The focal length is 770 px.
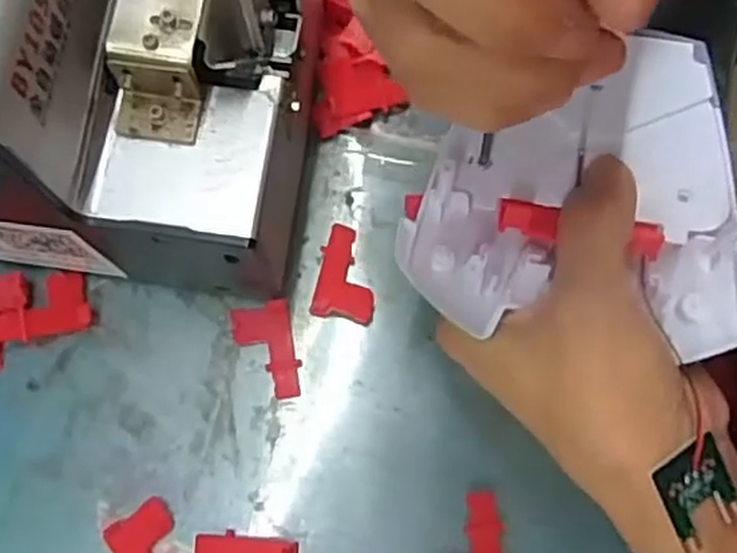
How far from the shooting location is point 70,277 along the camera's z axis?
11.91 inches

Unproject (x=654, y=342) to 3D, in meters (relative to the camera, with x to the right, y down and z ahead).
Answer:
(0.076, 0.018, 0.213)

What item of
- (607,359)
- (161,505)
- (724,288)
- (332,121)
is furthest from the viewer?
(332,121)

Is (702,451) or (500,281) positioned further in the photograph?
(500,281)

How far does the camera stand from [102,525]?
284 mm

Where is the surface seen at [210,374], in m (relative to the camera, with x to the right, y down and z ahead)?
(-0.062, 0.038, 0.300)

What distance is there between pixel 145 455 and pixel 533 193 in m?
0.172

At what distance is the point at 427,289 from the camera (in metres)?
0.230

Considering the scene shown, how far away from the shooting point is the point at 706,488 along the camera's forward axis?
0.209 meters

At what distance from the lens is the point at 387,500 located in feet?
0.949

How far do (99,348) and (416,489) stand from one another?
13.4 cm

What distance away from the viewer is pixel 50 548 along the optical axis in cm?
28.5

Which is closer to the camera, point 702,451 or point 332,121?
point 702,451

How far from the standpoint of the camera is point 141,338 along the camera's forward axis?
30.3 cm

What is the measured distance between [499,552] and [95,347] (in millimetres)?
171

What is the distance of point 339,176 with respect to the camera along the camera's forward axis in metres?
0.320

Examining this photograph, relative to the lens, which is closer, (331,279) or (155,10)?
(155,10)

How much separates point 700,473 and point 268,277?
0.560ft

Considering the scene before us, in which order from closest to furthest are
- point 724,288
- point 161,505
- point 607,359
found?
point 607,359 < point 724,288 < point 161,505

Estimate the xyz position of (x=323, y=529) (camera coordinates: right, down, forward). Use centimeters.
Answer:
(-1.7, 9.3, 28.7)

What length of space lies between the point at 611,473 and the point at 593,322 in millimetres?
41

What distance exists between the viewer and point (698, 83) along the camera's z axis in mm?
251

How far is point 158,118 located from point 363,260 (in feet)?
0.350
